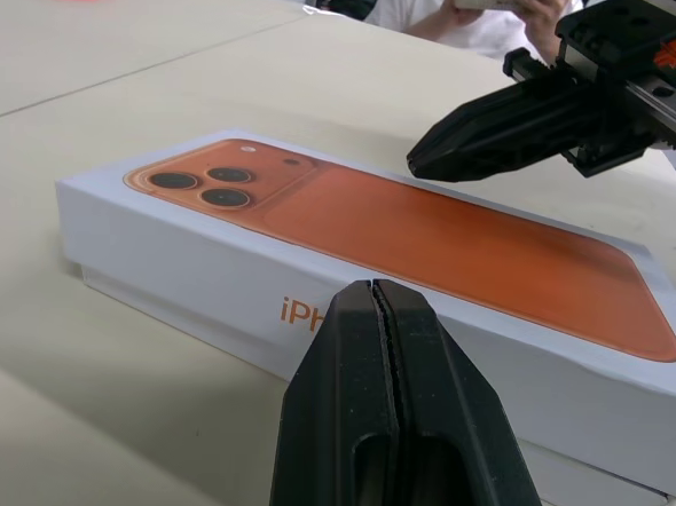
### I need to know which is nearer the camera, the point at [411, 318] or the point at [267, 376].
the point at [411, 318]

### What distance is the point at [631, 247] from the camera at?
roughly 16.4 cm

### How far away from the viewer does the point at [603, 6] sit?
roughly 17.5 cm

### The point at [633, 14] or the bottom tray @ [171, 315], which one's closer?
the bottom tray @ [171, 315]

### Is it the point at [340, 302] or the point at [194, 420] that's farther from the camera?
the point at [194, 420]

### If you stretched a string from the bottom tray @ [171, 315] straight to the point at [194, 420], how long would it be?
roughly 3.5 cm

### Q: distance between the point at [633, 14] and the point at [411, 318]?
roughly 16.7 cm

### The point at [631, 247] from the point at [267, 376], distance?
roughly 13.6 cm

